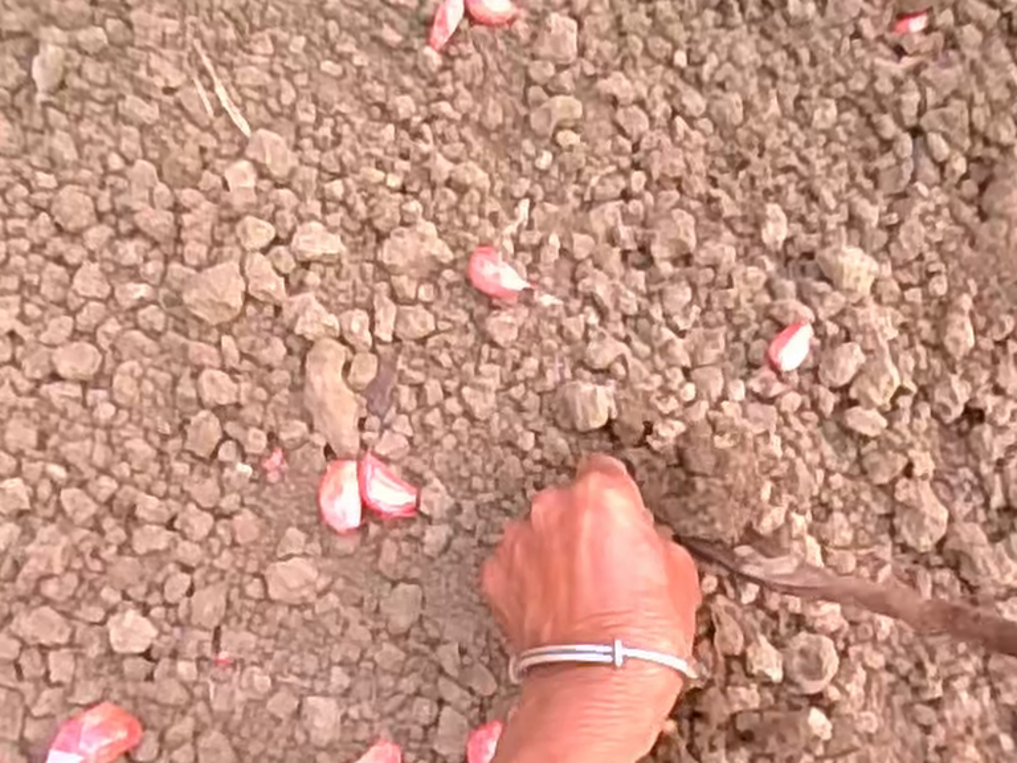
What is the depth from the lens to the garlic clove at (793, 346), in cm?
47.9
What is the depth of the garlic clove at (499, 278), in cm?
49.3
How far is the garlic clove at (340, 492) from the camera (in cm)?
46.7
